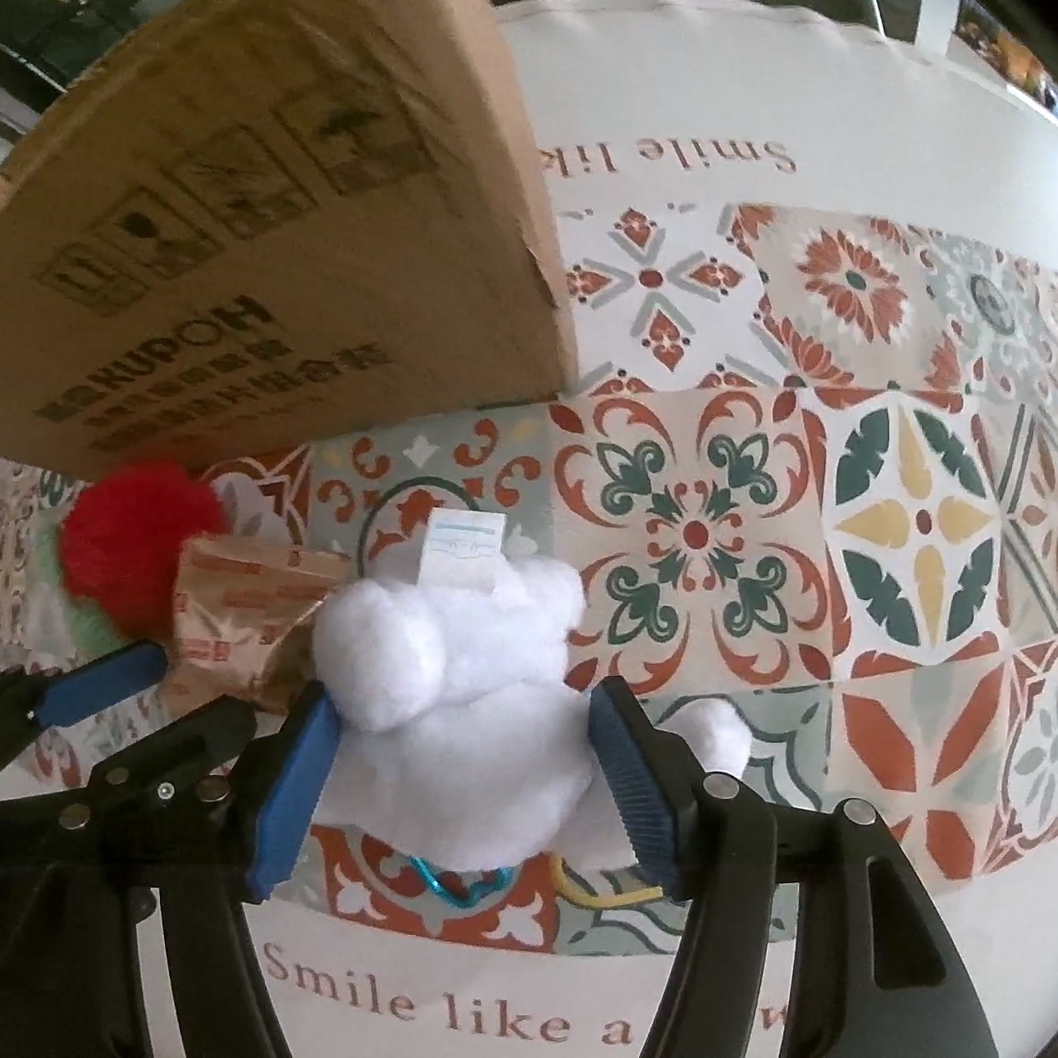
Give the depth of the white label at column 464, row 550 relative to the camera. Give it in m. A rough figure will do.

The depth is 0.12m.

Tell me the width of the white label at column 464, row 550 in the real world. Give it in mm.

Around 18mm, I'd say.

